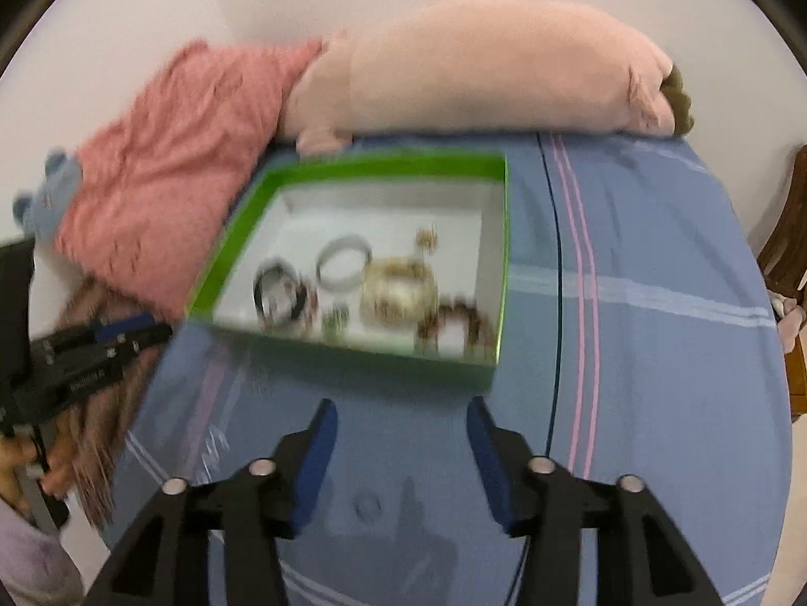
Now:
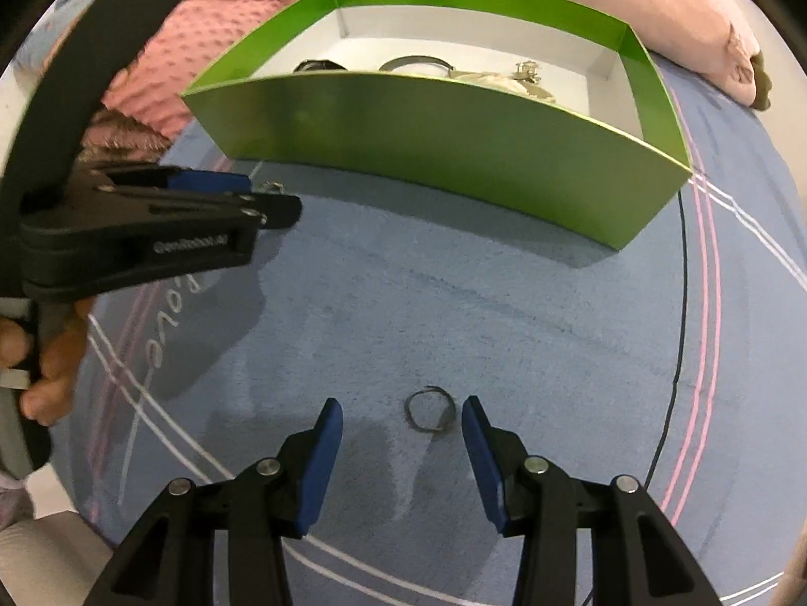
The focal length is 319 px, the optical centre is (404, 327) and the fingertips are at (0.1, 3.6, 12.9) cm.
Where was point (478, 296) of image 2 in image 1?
[395, 436]
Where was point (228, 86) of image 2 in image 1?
[214, 327]
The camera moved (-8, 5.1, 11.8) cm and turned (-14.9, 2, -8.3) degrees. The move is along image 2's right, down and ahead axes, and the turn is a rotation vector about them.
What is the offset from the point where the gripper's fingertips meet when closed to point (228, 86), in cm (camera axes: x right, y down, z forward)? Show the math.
Match in image 1: (214, 327)
Lens distortion: too large to triangulate
Estimated depth ≈ 11.3 cm
Right of the camera ≈ -9.4 cm
Down from the camera ≈ -12.8 cm
Offset = (right, down, depth) - fingertips = (-9.4, -12.8, 11.3) - (0.1, 3.6, 12.9) = (-9.5, -16.4, -1.6) cm
If I closed now, would that point be between the fingertips? no
